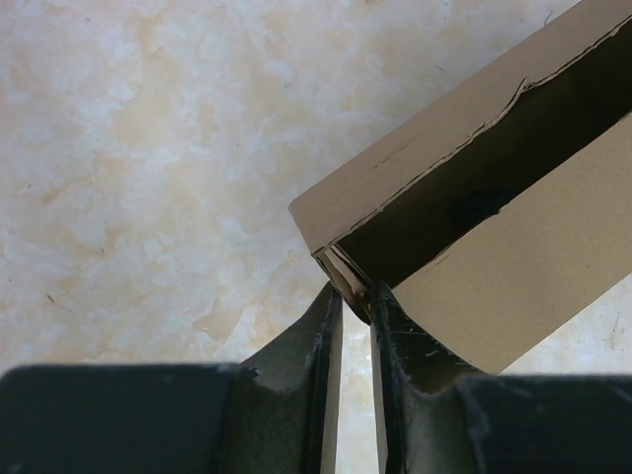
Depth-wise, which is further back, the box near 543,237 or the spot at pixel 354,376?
spot at pixel 354,376

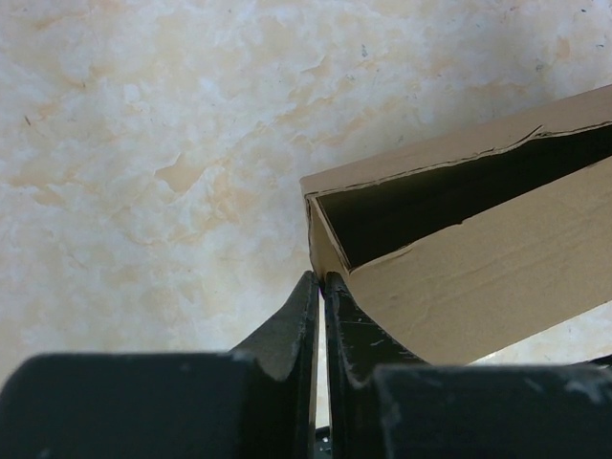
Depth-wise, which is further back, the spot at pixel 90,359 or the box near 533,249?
box near 533,249

